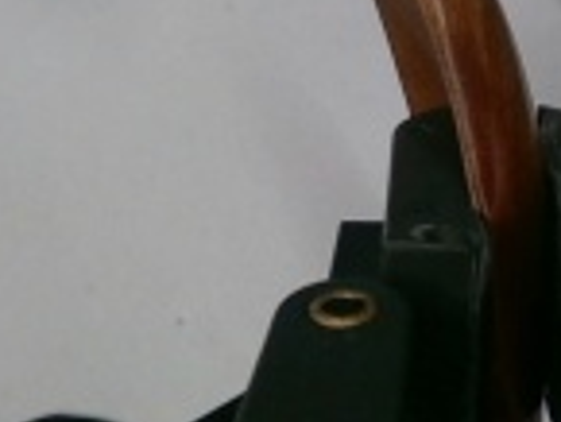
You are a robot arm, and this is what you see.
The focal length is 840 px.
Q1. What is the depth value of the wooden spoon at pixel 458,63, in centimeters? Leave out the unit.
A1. 8.2

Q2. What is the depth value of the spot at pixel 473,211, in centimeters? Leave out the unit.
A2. 7.9

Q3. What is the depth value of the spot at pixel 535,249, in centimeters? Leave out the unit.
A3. 8.1

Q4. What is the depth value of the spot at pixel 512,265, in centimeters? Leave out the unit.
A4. 8.1

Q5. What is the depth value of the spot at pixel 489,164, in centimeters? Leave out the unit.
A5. 8.1

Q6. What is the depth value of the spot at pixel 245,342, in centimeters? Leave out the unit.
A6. 16.4

